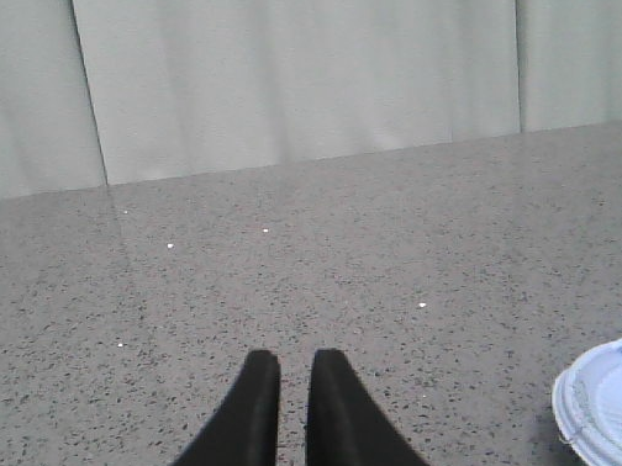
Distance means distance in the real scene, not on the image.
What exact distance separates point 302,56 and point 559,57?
0.260 meters

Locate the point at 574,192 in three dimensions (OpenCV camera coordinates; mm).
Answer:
(198, -30, 465)

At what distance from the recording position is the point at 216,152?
62.8 centimetres

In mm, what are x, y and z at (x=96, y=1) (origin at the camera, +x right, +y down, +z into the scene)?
(-199, -215, 561)

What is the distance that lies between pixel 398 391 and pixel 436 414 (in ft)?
0.070

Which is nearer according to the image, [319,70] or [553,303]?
[553,303]

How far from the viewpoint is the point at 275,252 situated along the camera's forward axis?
16.63 inches

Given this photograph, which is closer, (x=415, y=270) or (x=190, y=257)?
(x=415, y=270)

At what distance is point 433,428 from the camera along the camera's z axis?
0.244m

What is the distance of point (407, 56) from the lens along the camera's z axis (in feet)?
2.018

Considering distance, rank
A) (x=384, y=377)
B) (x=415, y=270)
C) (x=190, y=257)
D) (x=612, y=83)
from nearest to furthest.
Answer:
(x=384, y=377) → (x=415, y=270) → (x=190, y=257) → (x=612, y=83)

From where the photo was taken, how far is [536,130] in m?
0.655

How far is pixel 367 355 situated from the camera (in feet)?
0.969

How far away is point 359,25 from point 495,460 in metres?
0.479

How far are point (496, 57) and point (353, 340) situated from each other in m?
0.426

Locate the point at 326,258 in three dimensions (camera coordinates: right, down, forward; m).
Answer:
(0.010, 0.017, 0.405)

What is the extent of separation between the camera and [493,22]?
1.998ft

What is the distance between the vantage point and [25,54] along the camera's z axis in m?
0.576

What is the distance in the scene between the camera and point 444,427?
0.801ft

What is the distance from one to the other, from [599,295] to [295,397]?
17.2 centimetres

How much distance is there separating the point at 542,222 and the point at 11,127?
49.9cm

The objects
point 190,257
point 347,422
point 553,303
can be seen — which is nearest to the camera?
point 347,422

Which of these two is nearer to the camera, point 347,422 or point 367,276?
point 347,422
